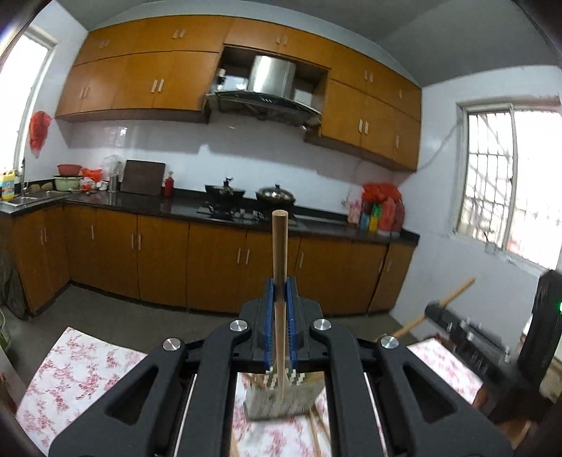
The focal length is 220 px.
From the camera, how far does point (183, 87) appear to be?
3.965 ft

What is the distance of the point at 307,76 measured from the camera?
1587 mm

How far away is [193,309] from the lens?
147.6cm

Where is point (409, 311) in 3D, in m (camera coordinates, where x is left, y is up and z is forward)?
(-1.210, -0.775, 1.659)

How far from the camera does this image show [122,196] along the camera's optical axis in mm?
1396

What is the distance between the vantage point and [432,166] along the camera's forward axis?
1588mm

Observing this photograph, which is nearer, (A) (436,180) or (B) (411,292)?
(A) (436,180)

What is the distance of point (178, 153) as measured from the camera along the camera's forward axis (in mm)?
1651

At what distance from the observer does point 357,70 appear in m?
1.437

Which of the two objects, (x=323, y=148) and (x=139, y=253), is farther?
(x=323, y=148)

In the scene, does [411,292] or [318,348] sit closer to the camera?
[318,348]

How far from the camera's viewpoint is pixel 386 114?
1.589 meters

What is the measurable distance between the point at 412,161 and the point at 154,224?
2.253 meters

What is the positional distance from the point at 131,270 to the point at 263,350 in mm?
1597

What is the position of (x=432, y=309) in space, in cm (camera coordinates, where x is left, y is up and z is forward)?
(-15.5, -8.2, 16.9)

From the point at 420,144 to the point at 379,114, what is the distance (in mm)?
581

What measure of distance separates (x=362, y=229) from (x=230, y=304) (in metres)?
1.326
